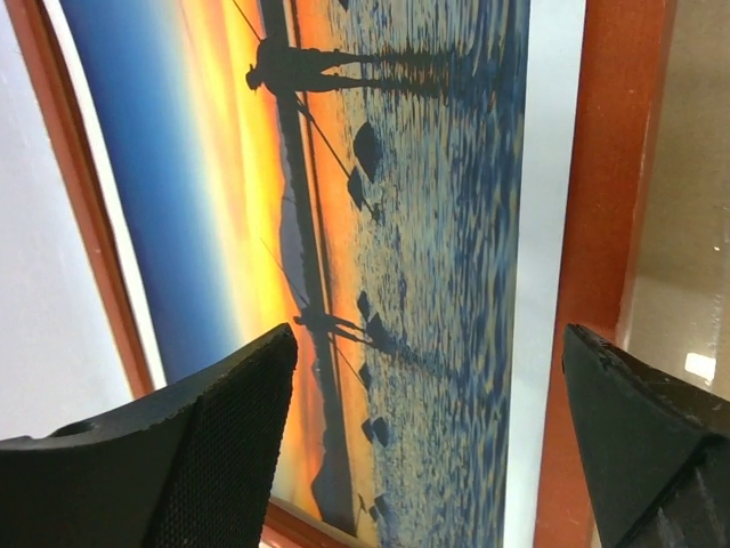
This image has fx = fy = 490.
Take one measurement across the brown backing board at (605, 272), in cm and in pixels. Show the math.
Actual span ≈ 2.2 cm
Edges: (561, 266), (631, 277)
Span in pixels = √((631 - 561)² + (277 - 266)²) = 71 px
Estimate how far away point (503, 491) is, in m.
0.217
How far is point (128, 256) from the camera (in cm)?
32.8
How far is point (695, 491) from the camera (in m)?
0.076
